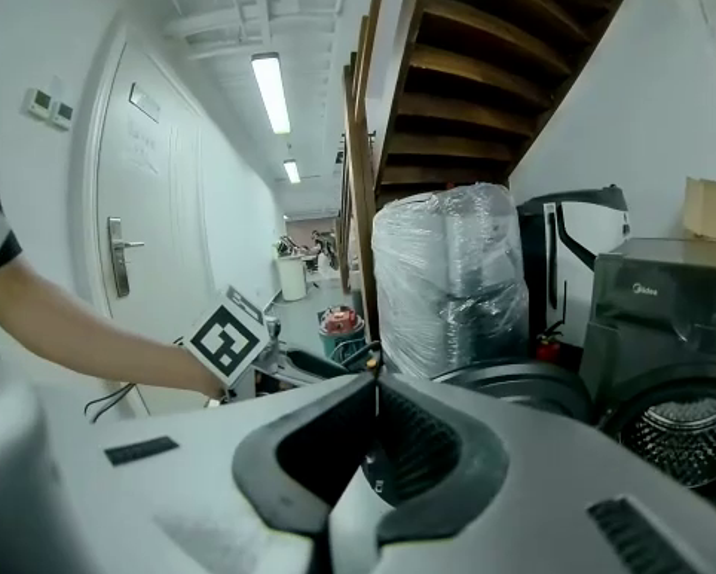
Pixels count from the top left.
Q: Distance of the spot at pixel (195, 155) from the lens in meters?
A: 1.295 meters
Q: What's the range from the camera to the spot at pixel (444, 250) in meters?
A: 0.757 meters
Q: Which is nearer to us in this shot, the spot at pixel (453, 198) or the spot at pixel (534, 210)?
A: The spot at pixel (453, 198)
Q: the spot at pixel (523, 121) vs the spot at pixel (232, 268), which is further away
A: The spot at pixel (232, 268)
